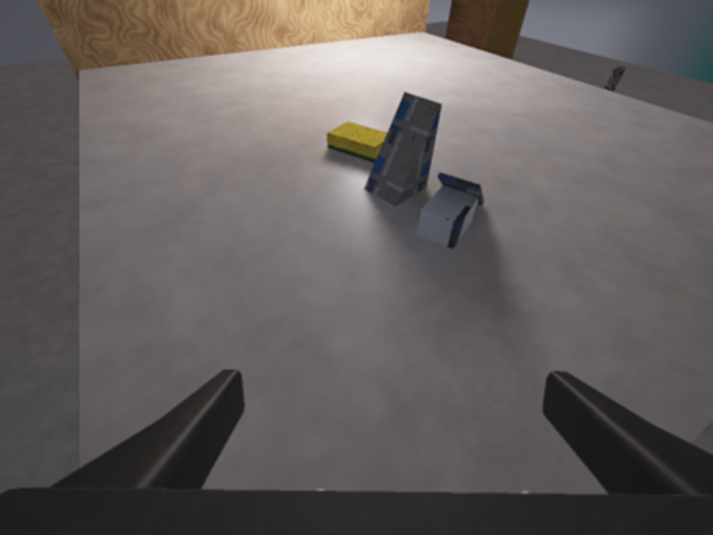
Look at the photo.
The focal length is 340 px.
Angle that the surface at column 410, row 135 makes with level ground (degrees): 59
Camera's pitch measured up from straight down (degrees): 45
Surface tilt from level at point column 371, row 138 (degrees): 1
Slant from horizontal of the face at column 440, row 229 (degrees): 90
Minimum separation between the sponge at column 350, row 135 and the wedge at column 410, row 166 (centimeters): 3.7
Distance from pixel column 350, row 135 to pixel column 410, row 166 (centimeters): 14.7
